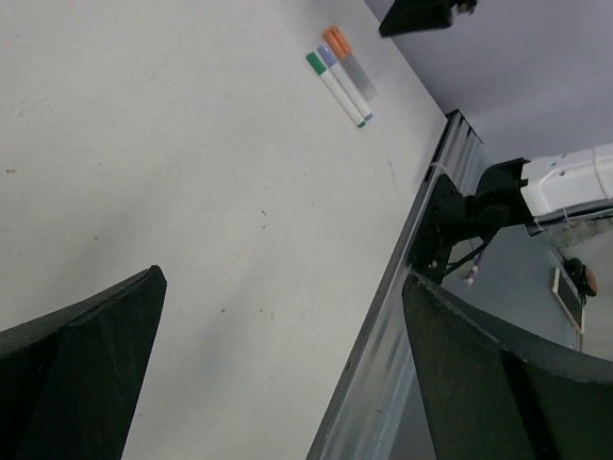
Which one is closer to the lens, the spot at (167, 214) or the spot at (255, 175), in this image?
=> the spot at (167, 214)
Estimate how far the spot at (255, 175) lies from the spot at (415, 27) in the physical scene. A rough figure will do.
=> approximately 227 millimeters
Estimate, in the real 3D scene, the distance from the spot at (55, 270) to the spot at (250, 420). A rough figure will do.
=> approximately 208 millimeters
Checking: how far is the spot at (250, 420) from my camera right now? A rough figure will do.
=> approximately 374 millimeters
